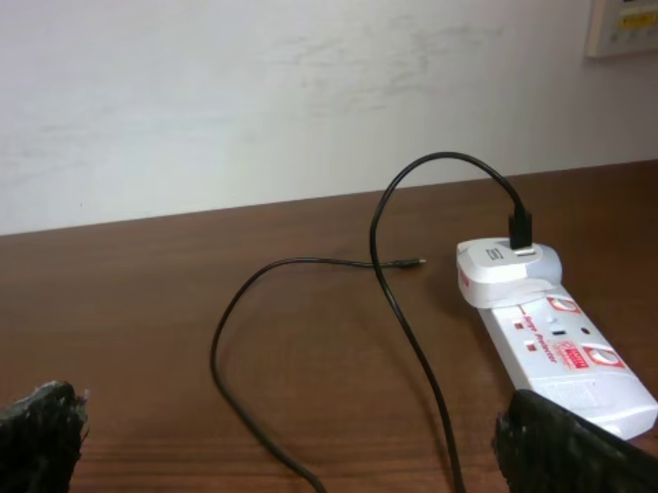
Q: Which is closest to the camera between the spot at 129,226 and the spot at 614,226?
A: spot at 614,226
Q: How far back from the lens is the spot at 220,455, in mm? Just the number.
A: 283
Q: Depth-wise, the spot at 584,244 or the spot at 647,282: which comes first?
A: spot at 647,282
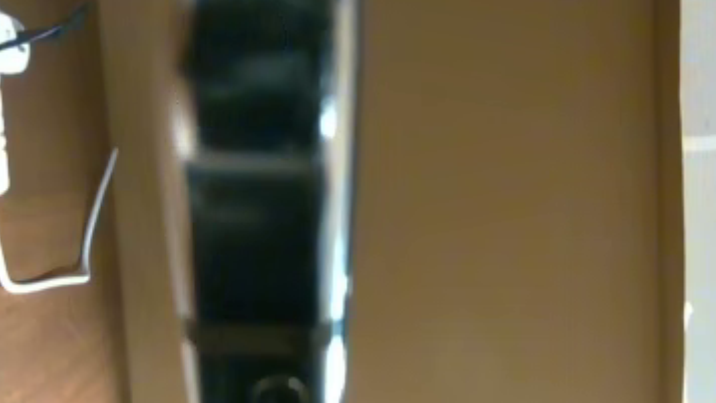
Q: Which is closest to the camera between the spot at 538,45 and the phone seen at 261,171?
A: phone seen at 261,171
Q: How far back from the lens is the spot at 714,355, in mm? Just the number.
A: 2454
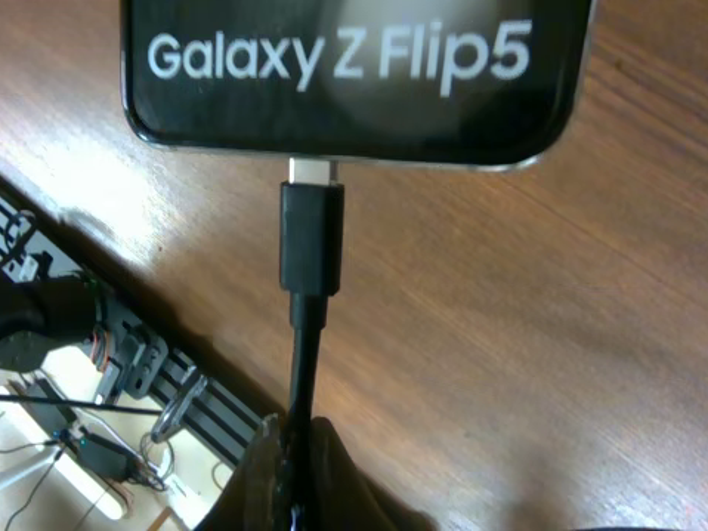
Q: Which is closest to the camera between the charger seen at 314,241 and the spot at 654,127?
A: charger seen at 314,241
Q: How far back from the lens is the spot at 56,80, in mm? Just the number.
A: 441
